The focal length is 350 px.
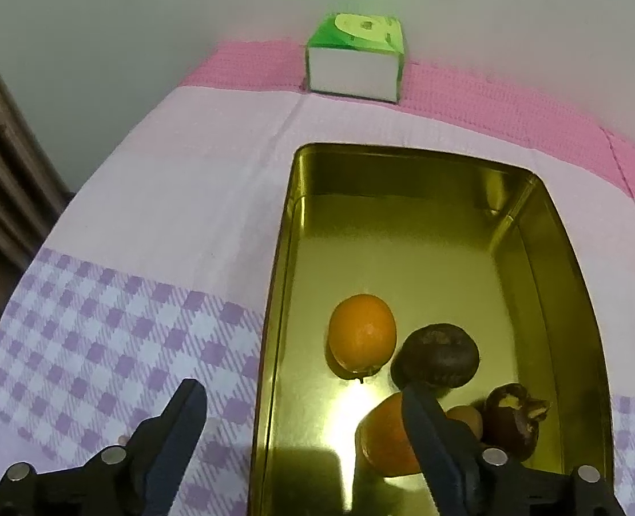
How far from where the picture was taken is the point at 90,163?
0.76 metres

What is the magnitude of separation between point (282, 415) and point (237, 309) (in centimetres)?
6.8

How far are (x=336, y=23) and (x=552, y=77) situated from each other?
29.0 cm

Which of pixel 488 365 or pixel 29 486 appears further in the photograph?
pixel 488 365

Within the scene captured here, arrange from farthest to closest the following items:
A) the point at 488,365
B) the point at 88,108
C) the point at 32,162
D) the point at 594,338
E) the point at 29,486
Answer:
1. the point at 32,162
2. the point at 88,108
3. the point at 488,365
4. the point at 594,338
5. the point at 29,486

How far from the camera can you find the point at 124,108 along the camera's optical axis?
58.4 centimetres

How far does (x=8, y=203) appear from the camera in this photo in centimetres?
67.3

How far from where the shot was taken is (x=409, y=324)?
0.651ft

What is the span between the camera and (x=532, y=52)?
33.3 centimetres

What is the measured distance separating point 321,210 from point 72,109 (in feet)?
2.38

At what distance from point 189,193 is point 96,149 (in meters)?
0.66

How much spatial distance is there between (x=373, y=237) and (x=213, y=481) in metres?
0.18

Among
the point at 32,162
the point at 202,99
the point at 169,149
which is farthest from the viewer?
the point at 32,162

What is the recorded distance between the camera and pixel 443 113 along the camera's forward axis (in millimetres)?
335

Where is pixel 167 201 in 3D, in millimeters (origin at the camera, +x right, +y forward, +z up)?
(-116, 255, 46)

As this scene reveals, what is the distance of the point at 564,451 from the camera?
146mm

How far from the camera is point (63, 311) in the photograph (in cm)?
20.0

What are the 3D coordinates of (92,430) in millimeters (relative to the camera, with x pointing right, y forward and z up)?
(-133, 157, -98)

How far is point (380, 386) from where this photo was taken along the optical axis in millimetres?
178

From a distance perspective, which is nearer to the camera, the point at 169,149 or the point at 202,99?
the point at 169,149

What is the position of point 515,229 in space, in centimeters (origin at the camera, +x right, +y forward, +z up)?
(15.3, 24.1, 2.5)

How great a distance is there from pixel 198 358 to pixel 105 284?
3.68 inches
